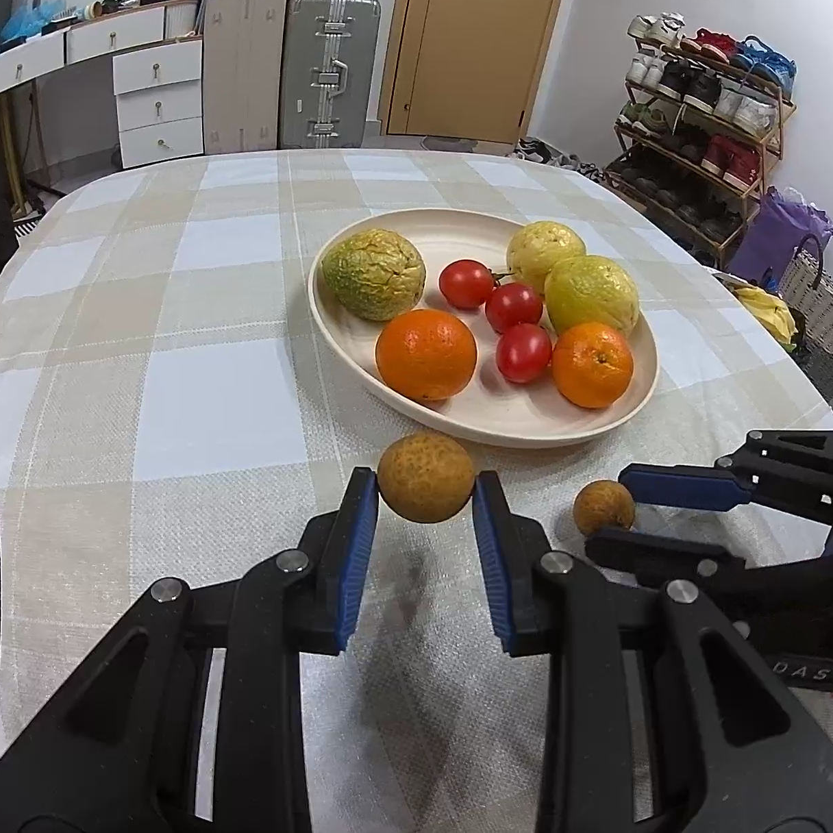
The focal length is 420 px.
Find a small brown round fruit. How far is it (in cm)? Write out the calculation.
Pixel: (427, 477)
Edge pixels: (411, 521), (438, 432)
Apparent size = sqrt((438 - 411)^2 + (521 - 432)^2) = 93 px
Real size: about 2.7 cm
Depth = focal length * real size / apparent size = 420 * 2.7 / 93 = 12.2 cm
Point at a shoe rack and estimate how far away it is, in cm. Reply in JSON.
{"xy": [696, 121], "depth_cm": 115.0}
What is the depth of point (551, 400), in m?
0.205
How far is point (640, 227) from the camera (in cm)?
43.7
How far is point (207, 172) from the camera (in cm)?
35.6
